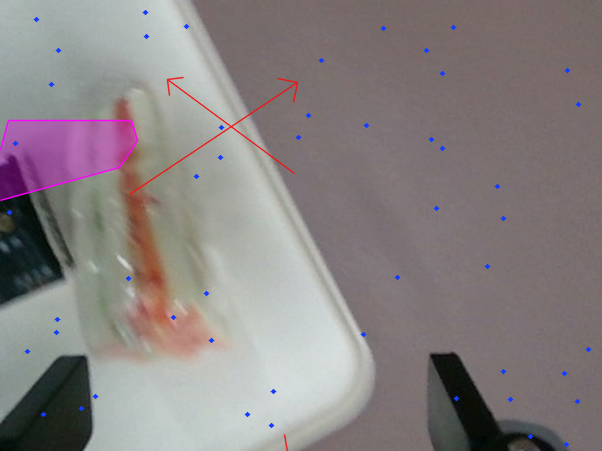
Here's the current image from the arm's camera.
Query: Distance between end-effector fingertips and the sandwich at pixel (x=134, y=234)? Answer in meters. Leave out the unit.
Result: 0.16
